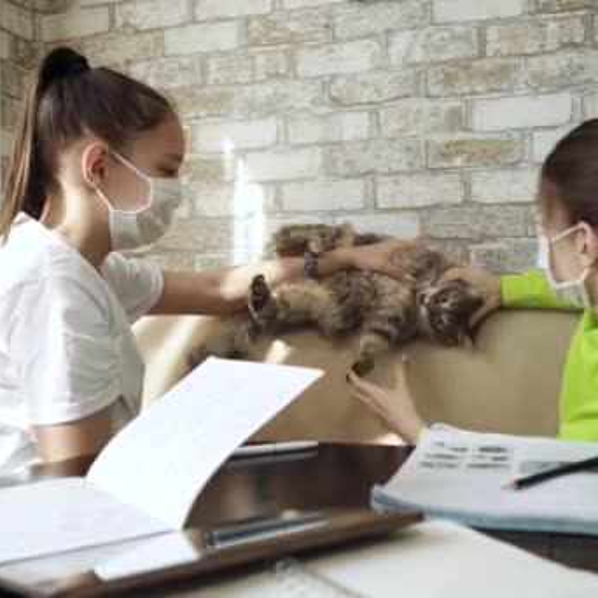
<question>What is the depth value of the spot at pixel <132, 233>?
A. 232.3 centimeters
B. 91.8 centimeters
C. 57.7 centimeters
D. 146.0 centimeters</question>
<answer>D</answer>
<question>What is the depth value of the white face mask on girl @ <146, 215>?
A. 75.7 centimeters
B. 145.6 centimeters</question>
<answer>B</answer>
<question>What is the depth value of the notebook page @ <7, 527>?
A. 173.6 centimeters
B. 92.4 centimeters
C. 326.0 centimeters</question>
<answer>B</answer>
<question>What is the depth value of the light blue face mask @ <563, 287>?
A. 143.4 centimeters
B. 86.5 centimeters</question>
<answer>A</answer>
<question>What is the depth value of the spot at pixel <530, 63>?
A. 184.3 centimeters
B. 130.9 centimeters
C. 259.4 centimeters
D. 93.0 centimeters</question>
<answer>A</answer>
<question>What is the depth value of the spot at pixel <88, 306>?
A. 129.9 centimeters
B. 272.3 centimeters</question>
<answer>A</answer>
